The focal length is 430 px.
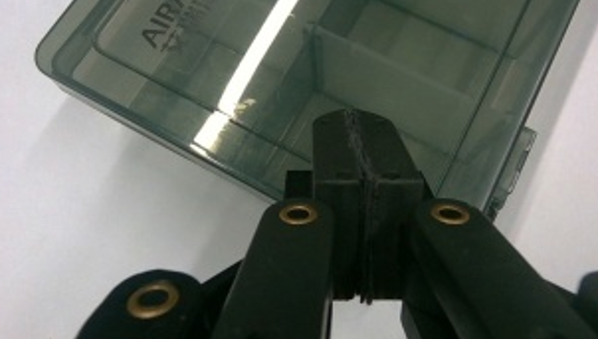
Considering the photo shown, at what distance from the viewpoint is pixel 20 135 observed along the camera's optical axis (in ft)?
0.57

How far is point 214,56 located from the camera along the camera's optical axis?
0.424 ft

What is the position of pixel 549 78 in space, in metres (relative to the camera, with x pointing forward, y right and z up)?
(0.163, 0.098, 0.036)

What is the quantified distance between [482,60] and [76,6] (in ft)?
0.47

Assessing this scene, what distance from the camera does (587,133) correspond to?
0.513 ft

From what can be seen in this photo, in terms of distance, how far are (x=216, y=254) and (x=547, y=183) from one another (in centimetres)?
12.3

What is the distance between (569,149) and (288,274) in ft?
0.46

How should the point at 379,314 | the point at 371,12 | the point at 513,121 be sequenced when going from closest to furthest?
the point at 513,121, the point at 379,314, the point at 371,12

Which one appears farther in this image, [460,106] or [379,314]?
[379,314]

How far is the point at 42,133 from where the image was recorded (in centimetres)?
17.4

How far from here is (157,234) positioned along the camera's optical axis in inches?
6.27

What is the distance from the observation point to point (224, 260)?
0.508ft

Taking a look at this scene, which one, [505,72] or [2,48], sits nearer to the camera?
[505,72]

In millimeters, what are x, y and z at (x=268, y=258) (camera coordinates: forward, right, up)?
(68, -5, -14)

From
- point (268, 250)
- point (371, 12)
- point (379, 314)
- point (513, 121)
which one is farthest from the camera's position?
point (371, 12)

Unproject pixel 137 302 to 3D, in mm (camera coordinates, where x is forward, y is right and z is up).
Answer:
(61, -23, -19)

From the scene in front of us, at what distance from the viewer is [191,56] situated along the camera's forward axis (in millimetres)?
130

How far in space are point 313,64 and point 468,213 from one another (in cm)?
8.2

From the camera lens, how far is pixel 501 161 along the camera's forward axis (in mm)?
112

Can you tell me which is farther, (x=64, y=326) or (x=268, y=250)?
(x=64, y=326)

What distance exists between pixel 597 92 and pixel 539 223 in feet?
0.19

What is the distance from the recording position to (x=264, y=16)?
133 mm
